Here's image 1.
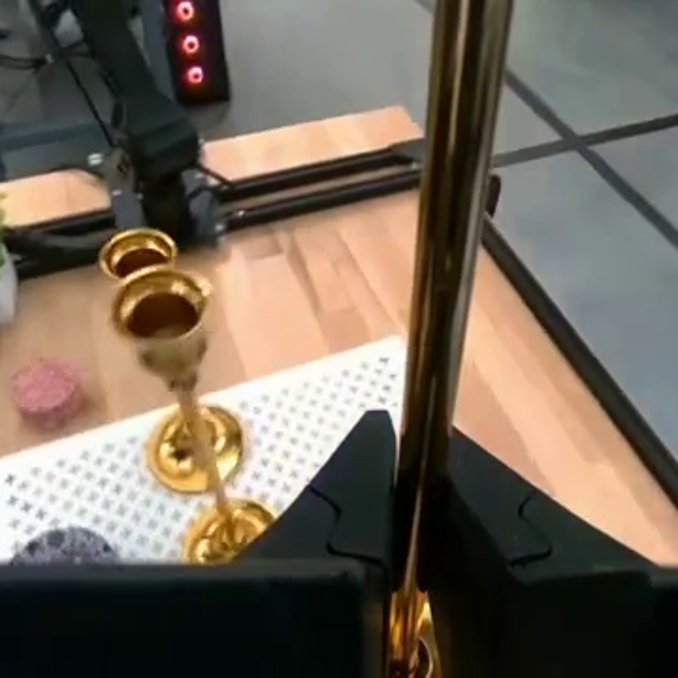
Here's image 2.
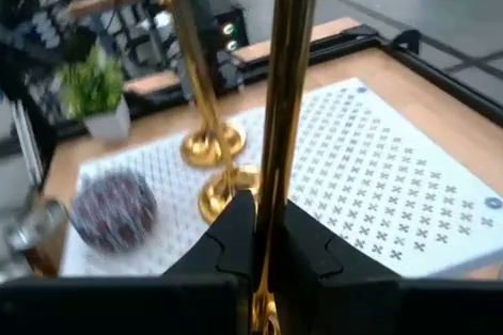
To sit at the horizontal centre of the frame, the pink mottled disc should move right.
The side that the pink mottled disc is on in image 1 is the left.
